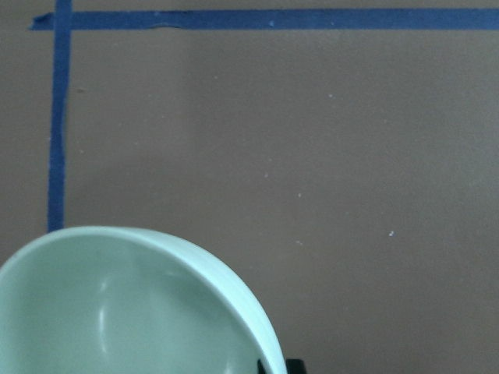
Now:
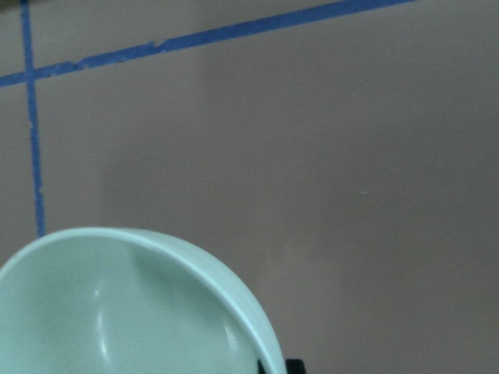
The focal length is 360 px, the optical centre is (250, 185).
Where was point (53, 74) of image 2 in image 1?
out of view
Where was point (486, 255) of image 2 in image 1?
out of view
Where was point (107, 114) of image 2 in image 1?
out of view
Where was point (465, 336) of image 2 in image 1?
out of view
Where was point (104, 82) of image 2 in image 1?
out of view
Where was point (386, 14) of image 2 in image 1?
out of view
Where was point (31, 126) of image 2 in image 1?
out of view
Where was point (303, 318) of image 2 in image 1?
out of view
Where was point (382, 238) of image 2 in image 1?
out of view
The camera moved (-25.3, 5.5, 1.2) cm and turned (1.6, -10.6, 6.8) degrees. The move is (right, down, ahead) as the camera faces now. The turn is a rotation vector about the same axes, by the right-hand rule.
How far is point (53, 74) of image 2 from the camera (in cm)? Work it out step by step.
In image 1: out of view, so can't triangulate
Estimated depth ≈ 31.7 cm
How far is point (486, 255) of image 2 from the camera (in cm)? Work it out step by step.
In image 1: out of view, so can't triangulate
Estimated depth ≈ 21.8 cm
